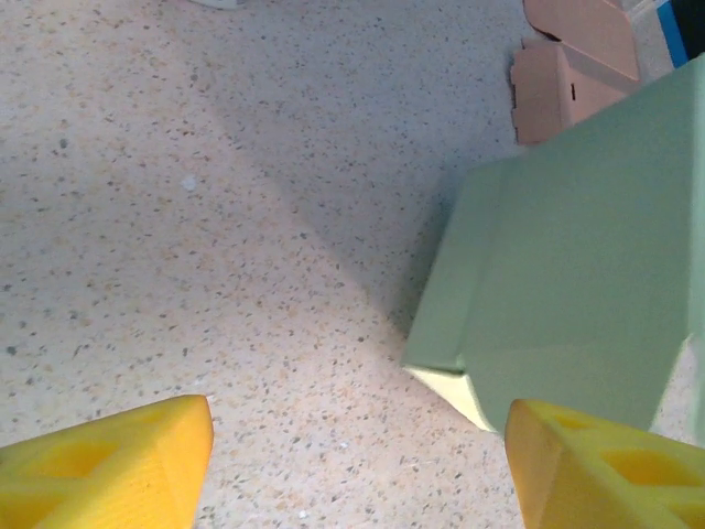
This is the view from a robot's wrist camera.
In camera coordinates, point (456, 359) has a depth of 215 millimetres.
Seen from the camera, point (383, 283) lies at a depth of 288 millimetres.
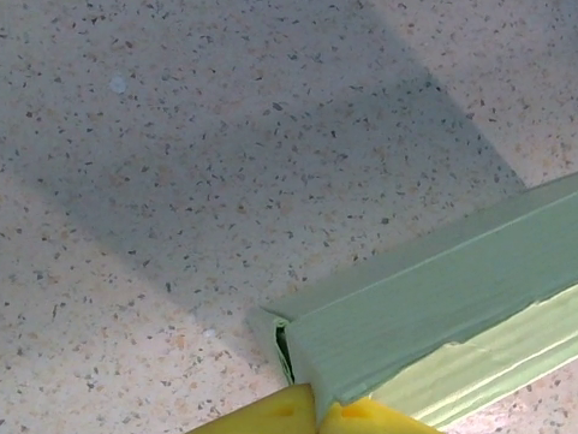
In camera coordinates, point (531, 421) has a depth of 215 millimetres.
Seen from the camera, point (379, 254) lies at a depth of 219 millimetres.
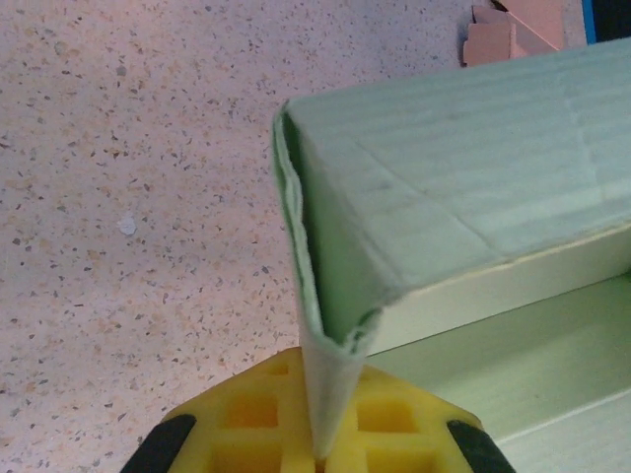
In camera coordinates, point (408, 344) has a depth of 135 millimetres.
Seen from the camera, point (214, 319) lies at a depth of 191 millimetres.
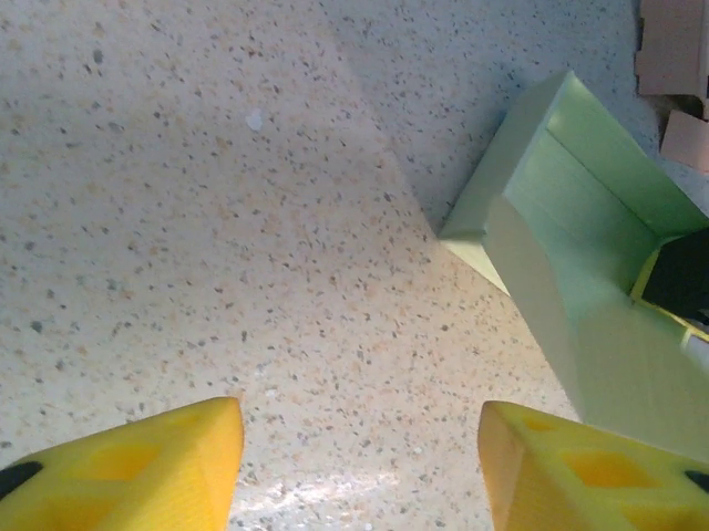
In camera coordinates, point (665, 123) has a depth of 335 millimetres.
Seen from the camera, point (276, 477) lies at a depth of 182 millimetres.
